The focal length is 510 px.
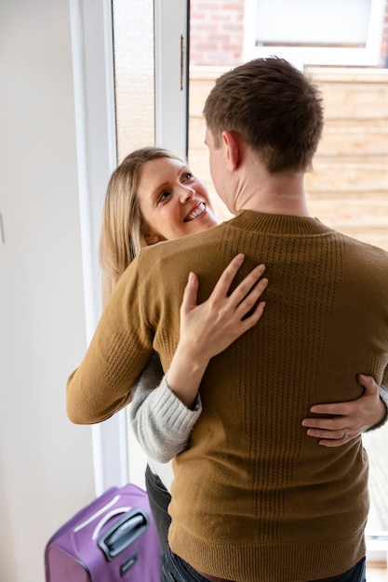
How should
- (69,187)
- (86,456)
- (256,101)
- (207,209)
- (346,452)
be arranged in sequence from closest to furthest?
(256,101) < (346,452) < (207,209) < (69,187) < (86,456)

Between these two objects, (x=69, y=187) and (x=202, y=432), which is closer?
(x=202, y=432)

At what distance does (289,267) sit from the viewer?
74 cm

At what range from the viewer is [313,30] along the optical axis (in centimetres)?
144

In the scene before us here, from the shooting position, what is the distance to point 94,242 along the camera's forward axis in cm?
157

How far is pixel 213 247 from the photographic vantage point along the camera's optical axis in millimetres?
749

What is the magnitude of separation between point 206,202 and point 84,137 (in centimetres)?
46

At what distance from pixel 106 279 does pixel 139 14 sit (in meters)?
0.79

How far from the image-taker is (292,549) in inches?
32.4

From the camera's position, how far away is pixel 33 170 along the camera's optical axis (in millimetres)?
1438

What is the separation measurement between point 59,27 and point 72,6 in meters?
0.06

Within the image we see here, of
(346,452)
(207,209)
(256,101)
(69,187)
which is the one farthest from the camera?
(69,187)

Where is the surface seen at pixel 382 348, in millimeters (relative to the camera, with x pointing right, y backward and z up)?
(303, -812, -92)

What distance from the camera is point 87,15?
1.38m

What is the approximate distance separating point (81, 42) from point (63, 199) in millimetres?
432

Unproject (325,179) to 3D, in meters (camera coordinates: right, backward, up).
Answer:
(0.41, -1.57, 0.35)

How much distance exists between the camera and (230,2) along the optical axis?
1.44m

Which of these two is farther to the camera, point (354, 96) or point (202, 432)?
point (354, 96)

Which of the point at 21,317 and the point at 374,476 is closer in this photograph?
the point at 21,317

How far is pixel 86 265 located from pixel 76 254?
0.19 ft

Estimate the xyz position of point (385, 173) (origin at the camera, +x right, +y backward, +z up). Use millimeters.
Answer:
(591, -1559, 363)

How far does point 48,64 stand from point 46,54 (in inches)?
1.0

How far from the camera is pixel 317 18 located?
4.70 feet
